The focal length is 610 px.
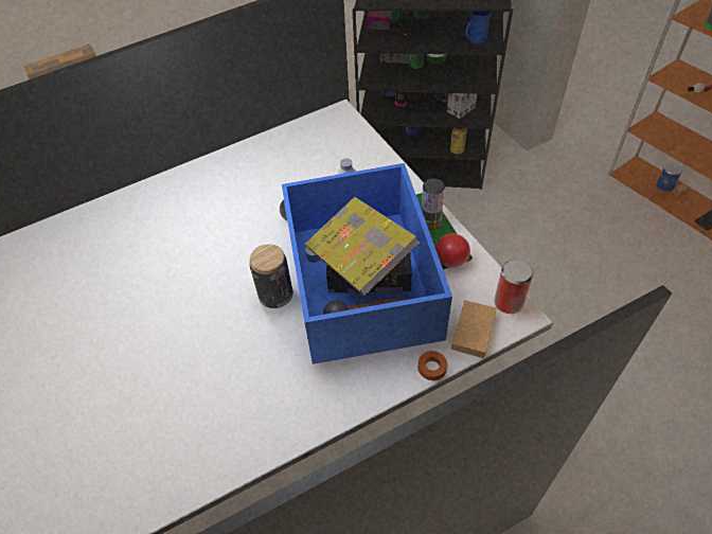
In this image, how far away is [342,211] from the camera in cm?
140.1

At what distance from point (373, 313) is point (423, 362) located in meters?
0.18

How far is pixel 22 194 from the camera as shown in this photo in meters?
1.57

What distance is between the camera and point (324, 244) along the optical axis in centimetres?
136.1

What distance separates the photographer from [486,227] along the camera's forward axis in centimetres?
279.4

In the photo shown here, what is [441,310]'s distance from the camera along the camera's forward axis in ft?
4.20

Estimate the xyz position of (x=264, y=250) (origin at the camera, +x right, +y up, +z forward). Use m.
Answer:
(-0.205, 0.037, 1.367)

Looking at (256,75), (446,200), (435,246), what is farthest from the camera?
(446,200)

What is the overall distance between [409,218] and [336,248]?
243 mm

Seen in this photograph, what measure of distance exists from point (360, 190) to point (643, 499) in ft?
4.66

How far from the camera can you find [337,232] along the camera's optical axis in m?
1.36

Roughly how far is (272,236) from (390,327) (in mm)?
459

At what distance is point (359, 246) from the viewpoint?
1.30m

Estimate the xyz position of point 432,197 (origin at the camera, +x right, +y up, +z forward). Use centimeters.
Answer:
(18.2, 16.6, 148.2)

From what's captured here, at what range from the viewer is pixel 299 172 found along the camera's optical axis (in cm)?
173.1

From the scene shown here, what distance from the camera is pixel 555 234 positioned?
275.2 centimetres

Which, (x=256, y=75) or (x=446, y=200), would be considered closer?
(x=256, y=75)

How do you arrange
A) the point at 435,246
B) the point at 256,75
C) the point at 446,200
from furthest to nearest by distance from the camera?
the point at 446,200 > the point at 256,75 > the point at 435,246

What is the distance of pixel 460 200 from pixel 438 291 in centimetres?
165.3

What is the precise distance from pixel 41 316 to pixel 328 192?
769 mm

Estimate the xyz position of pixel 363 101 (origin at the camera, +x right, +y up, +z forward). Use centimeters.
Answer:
(3.6, 75.5, 280.6)
